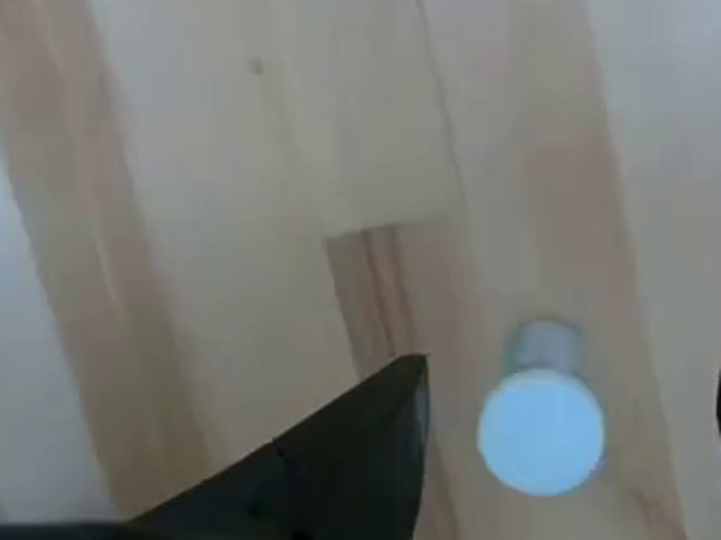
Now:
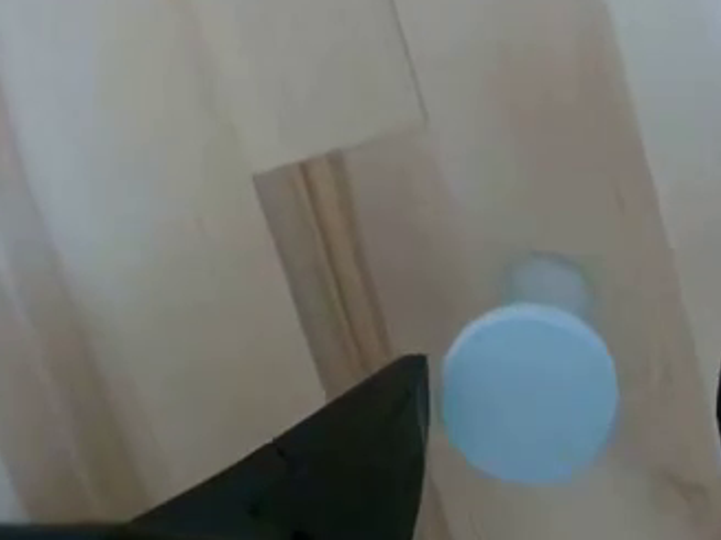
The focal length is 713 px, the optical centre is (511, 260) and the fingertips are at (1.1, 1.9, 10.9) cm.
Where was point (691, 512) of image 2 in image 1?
[646, 521]
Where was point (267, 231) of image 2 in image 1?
[332, 285]
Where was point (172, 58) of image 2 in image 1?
[267, 142]
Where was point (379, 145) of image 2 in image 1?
[427, 223]
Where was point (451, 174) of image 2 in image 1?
[483, 249]
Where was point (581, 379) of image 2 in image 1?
[575, 417]
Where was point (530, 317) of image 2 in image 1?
[539, 367]
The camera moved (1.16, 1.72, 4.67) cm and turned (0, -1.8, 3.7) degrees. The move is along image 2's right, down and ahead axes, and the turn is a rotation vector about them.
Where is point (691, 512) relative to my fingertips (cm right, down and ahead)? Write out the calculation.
Same point in image 1: (646, 521)
Lens distortion: small
Without the rotation = (646, 521) rotated by (0, 1.8, -3.7) degrees = (686, 513)
Disparity in x = 686 - 691 = -5 px, too small to triangulate
Depth by eye ≈ 16.9 cm
Right of the camera = (x - centre x) * depth / focal length = (691 - 511) * 16.9 / 713 = 4.3 cm
Down from the camera = (y - centre y) * depth / focal length = (512 - 260) * 16.9 / 713 = 6.0 cm
From the fingertips = (right, down, depth) - fingertips = (4.3, 6.0, 16.9) - (1.1, 1.9, 10.9) = (3.2, 4.1, 6.0) cm
Between the fingers? no
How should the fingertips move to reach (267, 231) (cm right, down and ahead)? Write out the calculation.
Same point in image 1: (332, 285)
Lens distortion: small
Without the rotation = (332, 285) rotated by (0, 1.8, -3.7) degrees = (358, 296)
Disparity in x = 358 - 267 = 91 px
Pixels from centre = 358 - 511 = -153 px
Depth = (focal length * move right - pixels from centre * move ahead) / disparity = (713 * 1.16 - (-153) * 4.67) / 91 = (827.08 - (-714.51)) / 91 = 1541.59 / 91 = 16.9 cm
Right of the camera = (x - centre x) * depth / focal length = (267 - 511) * 16.9 / 713 = -5.8 cm
Down from the camera = (y - centre y) * depth / focal length = (231 - 260) * 16.9 / 713 = -0.7 cm
From the fingertips = (right, down, depth) - fingertips = (-5.8, -0.7, 16.9) - (1.1, 1.9, 10.9) = (-6.9, -2.6, 6.0) cm
Between the fingers? no
